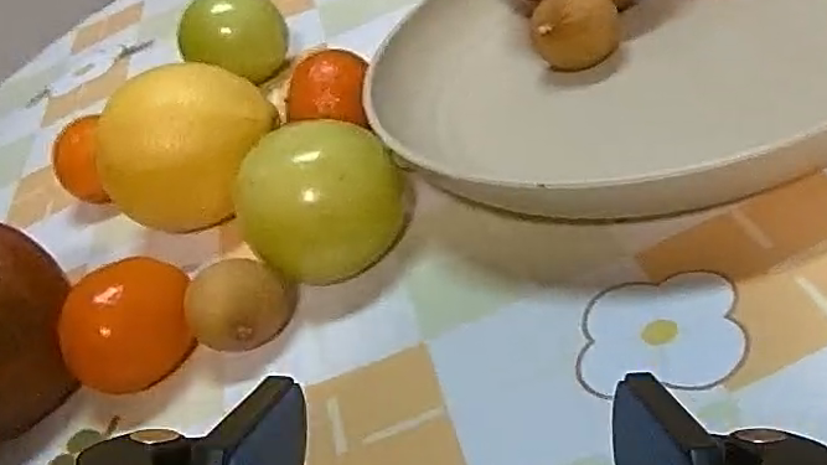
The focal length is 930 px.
In a list sorted by increasing x-coordinate, would an object exactly at the image centre come after or before the lemon?
after

If columns are counted from the image's right edge, is the lemon's column number minus the green fruit @ (322, 201)'s positive or negative?
positive

Suppose the plate @ (729, 96) gets nudged to the left in the picture; would it end up more centred?
yes

